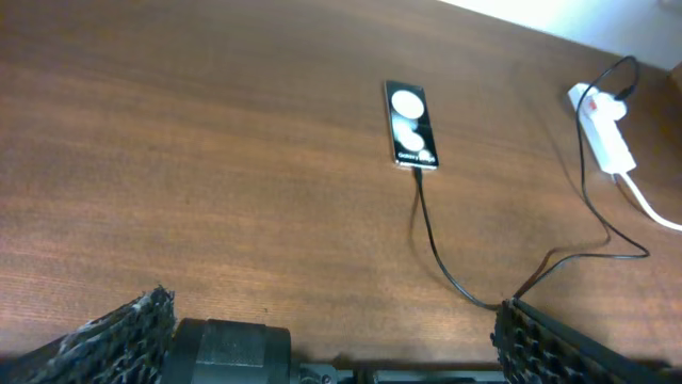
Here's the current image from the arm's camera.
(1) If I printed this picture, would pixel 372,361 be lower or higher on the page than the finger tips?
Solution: Lower.
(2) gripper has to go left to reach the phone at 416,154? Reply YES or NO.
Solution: NO.
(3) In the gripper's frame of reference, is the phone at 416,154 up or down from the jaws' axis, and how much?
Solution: Down 0.104 m.
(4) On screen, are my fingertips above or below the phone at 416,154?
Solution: Below.
